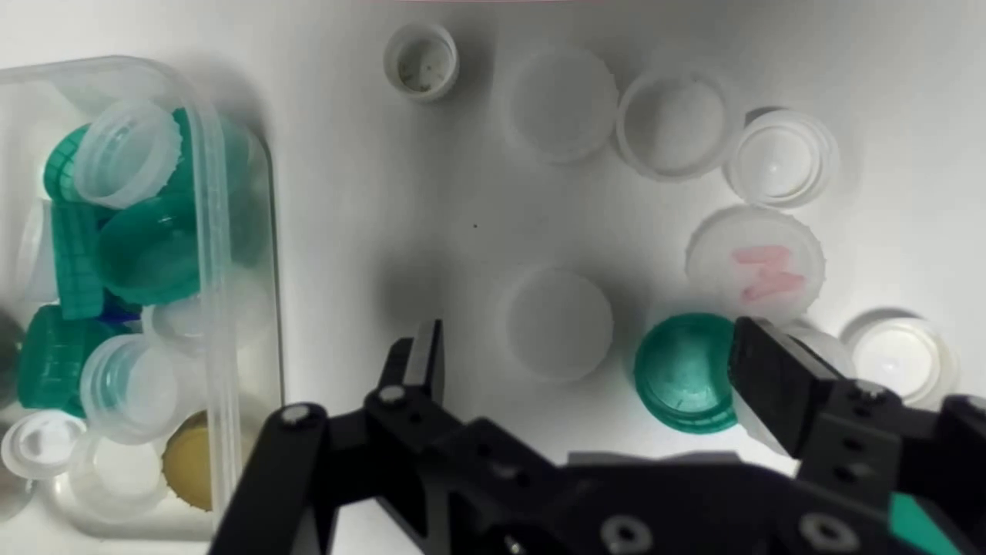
As the crow flies, the white cap at (558, 324) to the teal-green cap at (682, 373) is 1.7 inches.
The estimated depth of the white cap at (558, 324) from the camera is 7.3 inches.
